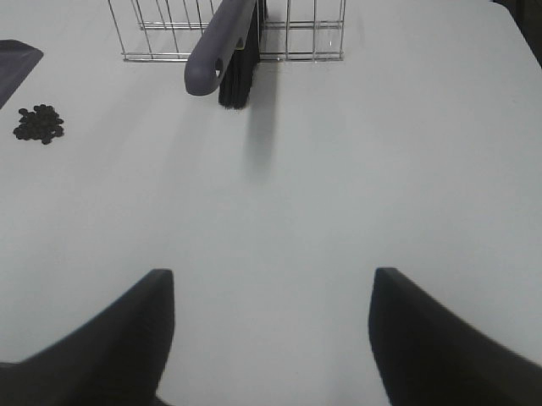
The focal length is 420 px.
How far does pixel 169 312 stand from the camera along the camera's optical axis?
0.114 metres

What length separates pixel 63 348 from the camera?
3.02 inches

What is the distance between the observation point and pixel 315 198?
1.414ft

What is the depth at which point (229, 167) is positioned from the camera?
18.11 inches

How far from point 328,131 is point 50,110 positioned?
338 millimetres

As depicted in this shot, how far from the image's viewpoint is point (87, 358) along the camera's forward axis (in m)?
0.074

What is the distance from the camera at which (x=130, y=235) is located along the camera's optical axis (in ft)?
1.339

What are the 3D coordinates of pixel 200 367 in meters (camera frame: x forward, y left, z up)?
(0.331, 0.055, -0.139)

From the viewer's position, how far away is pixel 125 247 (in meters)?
0.400

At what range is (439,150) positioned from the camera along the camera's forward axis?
46.8cm

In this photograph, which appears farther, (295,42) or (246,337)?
(295,42)

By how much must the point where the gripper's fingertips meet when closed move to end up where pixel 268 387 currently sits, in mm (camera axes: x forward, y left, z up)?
(200, 3, -119)

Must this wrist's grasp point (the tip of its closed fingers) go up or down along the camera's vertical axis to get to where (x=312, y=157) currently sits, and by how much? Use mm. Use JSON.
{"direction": "up", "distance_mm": 65}

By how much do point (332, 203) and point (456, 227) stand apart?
0.119 m

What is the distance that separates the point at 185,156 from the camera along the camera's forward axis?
0.472 meters

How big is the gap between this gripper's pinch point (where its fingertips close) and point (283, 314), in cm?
24.7

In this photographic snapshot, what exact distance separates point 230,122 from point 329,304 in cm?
25.0

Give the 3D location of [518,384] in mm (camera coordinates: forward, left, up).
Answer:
(65, -38, -30)

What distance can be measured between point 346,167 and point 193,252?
18.5cm

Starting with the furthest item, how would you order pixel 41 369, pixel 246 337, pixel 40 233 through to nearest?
pixel 40 233
pixel 246 337
pixel 41 369

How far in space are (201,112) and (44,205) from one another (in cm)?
20.1

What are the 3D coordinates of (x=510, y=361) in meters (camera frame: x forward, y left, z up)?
(0.073, -0.041, -0.030)

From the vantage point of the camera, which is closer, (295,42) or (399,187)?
(399,187)

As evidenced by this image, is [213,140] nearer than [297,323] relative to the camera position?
No

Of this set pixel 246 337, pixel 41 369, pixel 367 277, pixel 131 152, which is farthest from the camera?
pixel 131 152

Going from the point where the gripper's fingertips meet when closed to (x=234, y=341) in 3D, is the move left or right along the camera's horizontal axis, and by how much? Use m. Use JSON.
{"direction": "left", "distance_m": 0.030}
